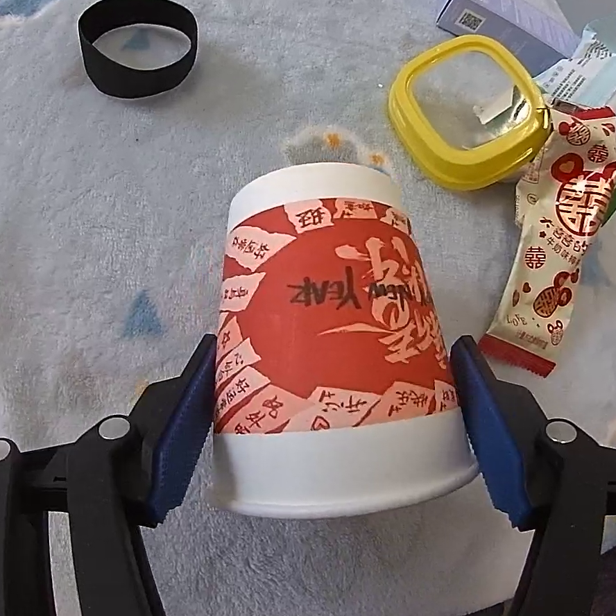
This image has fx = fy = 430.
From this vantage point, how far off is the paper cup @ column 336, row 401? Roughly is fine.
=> 8 centimeters
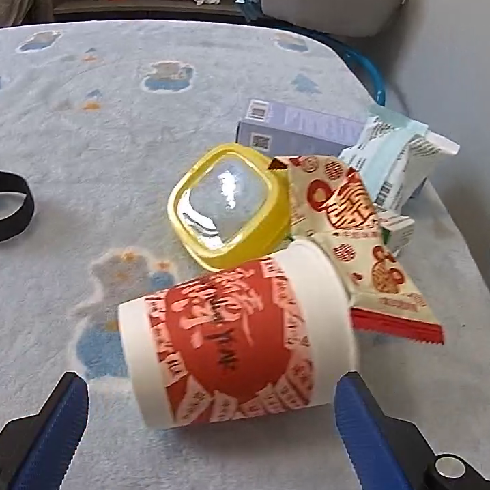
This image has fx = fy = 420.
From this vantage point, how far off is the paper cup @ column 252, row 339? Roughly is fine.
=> 14 centimeters
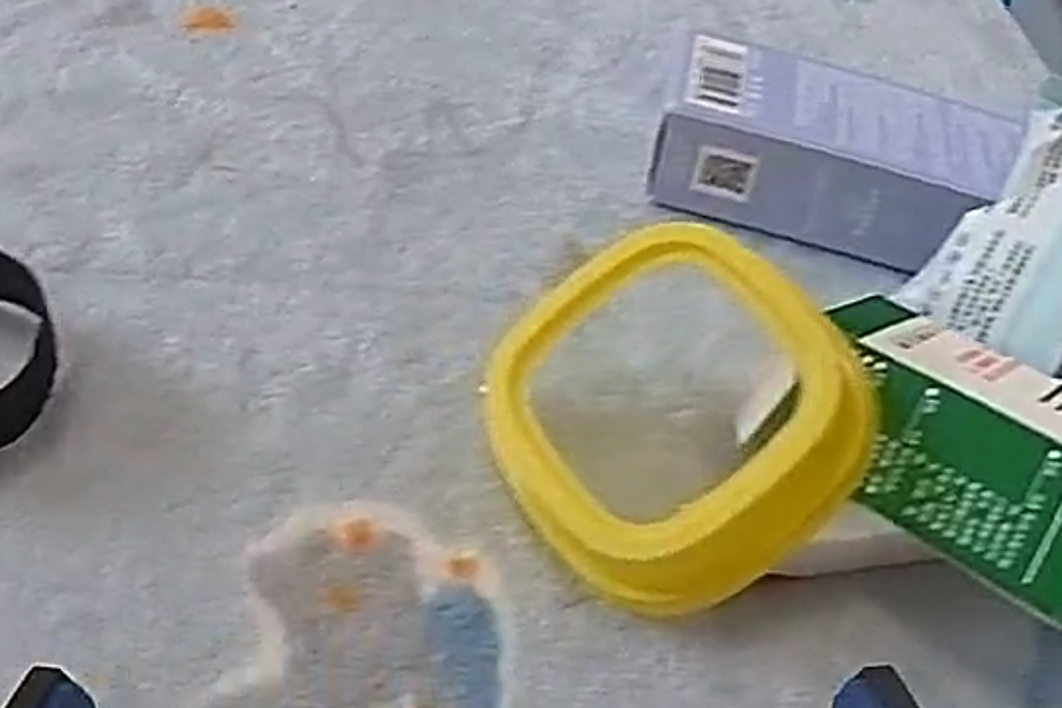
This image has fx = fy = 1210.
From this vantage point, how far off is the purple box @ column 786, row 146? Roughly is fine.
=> 29 centimeters
